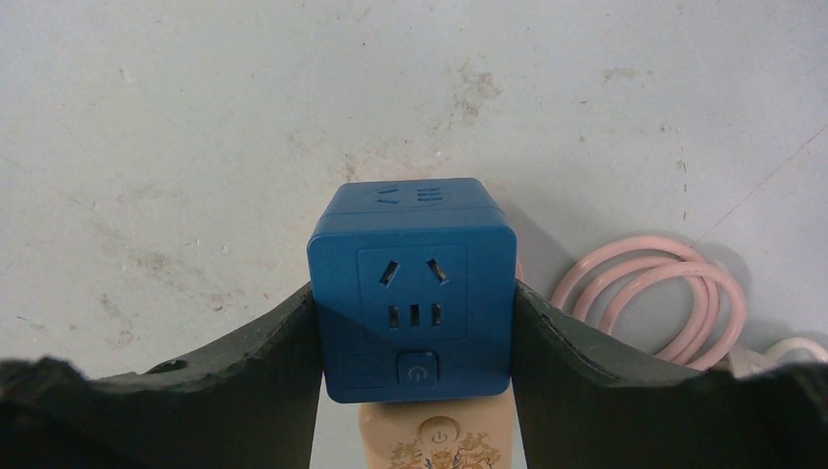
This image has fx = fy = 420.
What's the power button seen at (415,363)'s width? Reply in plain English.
The span of the power button seen at (415,363) from edge to edge is 1.2 centimeters.
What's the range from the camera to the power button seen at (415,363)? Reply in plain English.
Along the camera's viewing axis, the power button seen at (415,363) is 12.7 centimeters out.
